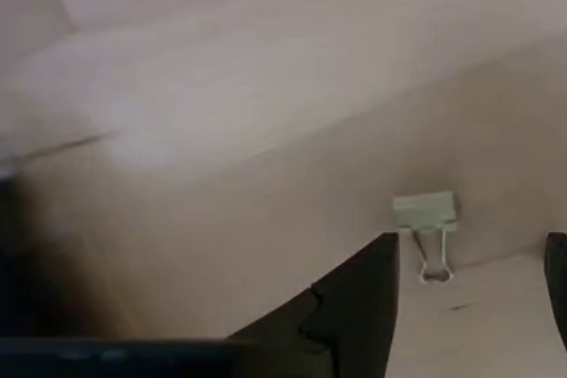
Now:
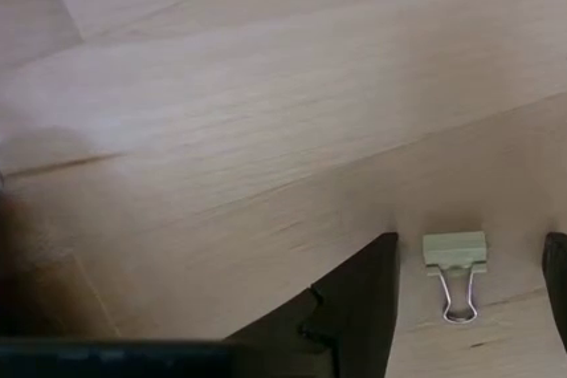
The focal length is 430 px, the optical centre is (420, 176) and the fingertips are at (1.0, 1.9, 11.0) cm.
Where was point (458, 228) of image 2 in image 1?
[431, 187]
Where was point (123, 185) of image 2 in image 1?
[119, 162]
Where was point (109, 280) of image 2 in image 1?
[110, 251]
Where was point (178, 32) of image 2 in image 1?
[159, 16]
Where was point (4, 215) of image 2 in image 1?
[18, 196]
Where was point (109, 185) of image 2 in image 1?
[107, 162]
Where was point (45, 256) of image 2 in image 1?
[54, 232]
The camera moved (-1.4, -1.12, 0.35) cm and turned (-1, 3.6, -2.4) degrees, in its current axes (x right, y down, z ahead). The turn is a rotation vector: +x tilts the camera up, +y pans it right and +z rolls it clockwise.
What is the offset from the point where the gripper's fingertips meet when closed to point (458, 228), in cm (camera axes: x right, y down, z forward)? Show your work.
Same point in image 1: (431, 187)
Lens distortion: small
Corrected for the turn = (431, 187) rotated by (1, -3.6, 2.4) degrees = (404, 179)
Disparity in x = 404 - 458 = -54 px
Pixels from centre = 404 - 420 = -16 px
Depth = (focal length * move right - pixels from centre * move ahead) / disparity = (430 * (-1.4) - (-16) * 0.35) / (-54) = (-602 - (-5.6)) / (-54) = -596.4 / (-54) = 11.0 cm
Right of the camera = (x - centre x) * depth / focal length = (458 - 420) * 11.0 / 430 = 1.0 cm
Down from the camera = (y - centre y) * depth / focal length = (228 - 176) * 11.0 / 430 = 1.3 cm
From the fingertips = (right, down, depth) - fingertips = (1.0, 1.3, 11.0) - (1.0, 1.9, 11.0) = (0.0, -0.6, 0.0) cm
Would the fingertips close on that exact spot? yes
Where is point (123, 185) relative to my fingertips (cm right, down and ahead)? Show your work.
Same point in image 1: (119, 162)
Lens distortion: small
Corrected for the turn = (119, 162) rotated by (1, -3.6, 2.4) degrees = (78, 140)
Disparity in x = 78 - 123 = -45 px
Pixels from centre = 78 - 420 = -342 px
Depth = (focal length * move right - pixels from centre * move ahead) / disparity = (430 * (-1.4) - (-342) * 0.35) / (-45) = (-602 - (-119.7)) / (-45) = -482.3 / (-45) = 10.7 cm
Right of the camera = (x - centre x) * depth / focal length = (123 - 420) * 10.7 / 430 = -7.4 cm
Down from the camera = (y - centre y) * depth / focal length = (185 - 176) * 10.7 / 430 = 0.2 cm
From the fingertips = (right, down, depth) - fingertips = (-7.4, 0.2, 10.7) - (1.0, 1.9, 11.0) = (-8.4, -1.7, -0.3) cm
Would the fingertips close on that exact spot? no
